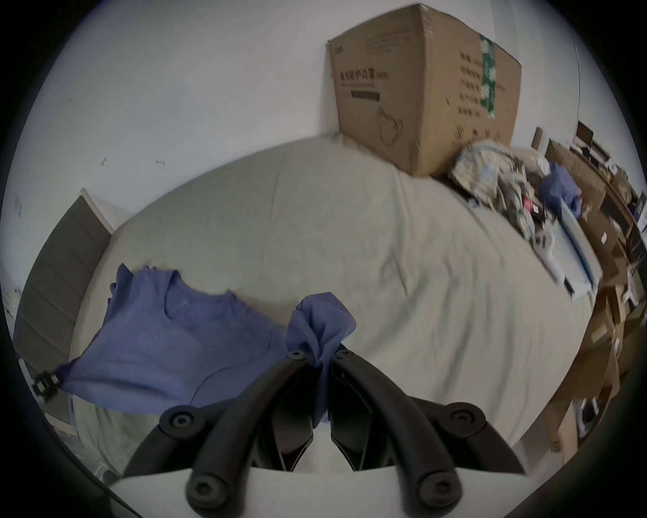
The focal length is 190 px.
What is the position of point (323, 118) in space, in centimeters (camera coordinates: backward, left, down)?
(-81.0, 0.1, -71.9)

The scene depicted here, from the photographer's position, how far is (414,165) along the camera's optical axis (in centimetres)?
44.3

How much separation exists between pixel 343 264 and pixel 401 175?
0.331 metres

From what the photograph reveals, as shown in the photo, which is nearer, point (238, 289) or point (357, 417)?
point (357, 417)

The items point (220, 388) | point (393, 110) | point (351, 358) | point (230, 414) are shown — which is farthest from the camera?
point (393, 110)

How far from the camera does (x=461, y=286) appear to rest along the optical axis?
9.46 inches

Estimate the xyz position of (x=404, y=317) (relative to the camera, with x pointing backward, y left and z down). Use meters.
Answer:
(-0.228, -0.105, 0.076)

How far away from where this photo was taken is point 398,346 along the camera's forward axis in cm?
20.7

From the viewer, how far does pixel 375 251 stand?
0.301 meters

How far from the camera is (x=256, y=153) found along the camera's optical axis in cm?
70.9

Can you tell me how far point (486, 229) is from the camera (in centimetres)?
30.4

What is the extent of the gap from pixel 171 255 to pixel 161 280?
0.076m

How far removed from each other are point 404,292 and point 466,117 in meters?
0.561

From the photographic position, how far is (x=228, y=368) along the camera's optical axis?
0.207m

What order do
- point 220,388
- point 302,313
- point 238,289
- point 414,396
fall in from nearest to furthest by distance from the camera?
point 302,313, point 414,396, point 220,388, point 238,289

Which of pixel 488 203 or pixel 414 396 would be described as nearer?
pixel 414 396

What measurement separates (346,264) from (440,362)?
0.632ft

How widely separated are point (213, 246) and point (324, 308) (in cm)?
34.4

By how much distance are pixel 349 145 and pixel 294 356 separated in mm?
731

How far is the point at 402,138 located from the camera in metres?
0.411

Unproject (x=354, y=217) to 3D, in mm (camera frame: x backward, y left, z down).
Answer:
(-361, -59, -82)

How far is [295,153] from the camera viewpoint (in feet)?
2.055

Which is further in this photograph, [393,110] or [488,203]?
[393,110]
